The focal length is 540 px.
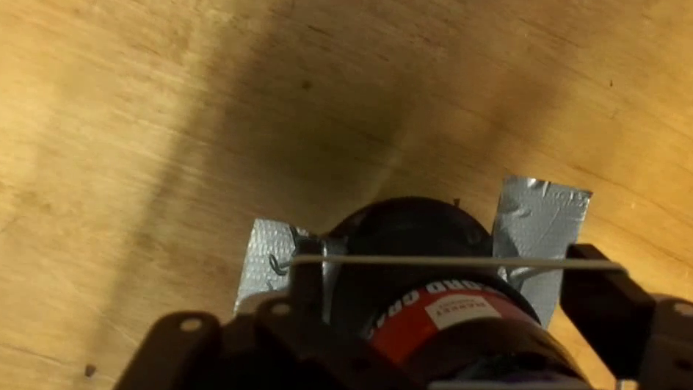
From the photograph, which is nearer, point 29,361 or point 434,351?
point 434,351

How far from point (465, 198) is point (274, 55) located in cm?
11.5

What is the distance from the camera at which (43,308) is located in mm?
248

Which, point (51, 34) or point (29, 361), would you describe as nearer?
point (51, 34)

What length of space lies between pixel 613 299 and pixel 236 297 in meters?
0.178

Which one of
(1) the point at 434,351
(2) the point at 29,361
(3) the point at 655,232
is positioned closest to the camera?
(1) the point at 434,351

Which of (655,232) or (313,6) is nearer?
(313,6)

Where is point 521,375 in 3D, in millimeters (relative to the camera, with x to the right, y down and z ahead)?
(50, 51, 154)

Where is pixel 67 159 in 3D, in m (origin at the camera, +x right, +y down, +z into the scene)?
(-0.122, -0.015, 0.234)

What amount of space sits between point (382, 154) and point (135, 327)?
144 millimetres

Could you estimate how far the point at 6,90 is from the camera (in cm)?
22.4

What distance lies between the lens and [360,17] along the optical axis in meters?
0.239

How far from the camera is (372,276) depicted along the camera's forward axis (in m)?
0.228

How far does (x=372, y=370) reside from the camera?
9.2 cm

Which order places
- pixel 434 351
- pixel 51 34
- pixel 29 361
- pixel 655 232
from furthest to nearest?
1. pixel 655 232
2. pixel 29 361
3. pixel 51 34
4. pixel 434 351

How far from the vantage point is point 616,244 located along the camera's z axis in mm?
289

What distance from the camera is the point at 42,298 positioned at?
0.810 feet

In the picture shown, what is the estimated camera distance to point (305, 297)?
125mm

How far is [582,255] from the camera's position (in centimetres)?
15.0

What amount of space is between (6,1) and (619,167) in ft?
0.955

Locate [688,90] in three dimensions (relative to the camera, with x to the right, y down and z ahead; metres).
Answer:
(0.173, -0.053, 0.273)

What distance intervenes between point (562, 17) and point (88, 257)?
246 mm

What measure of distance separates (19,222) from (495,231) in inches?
8.76
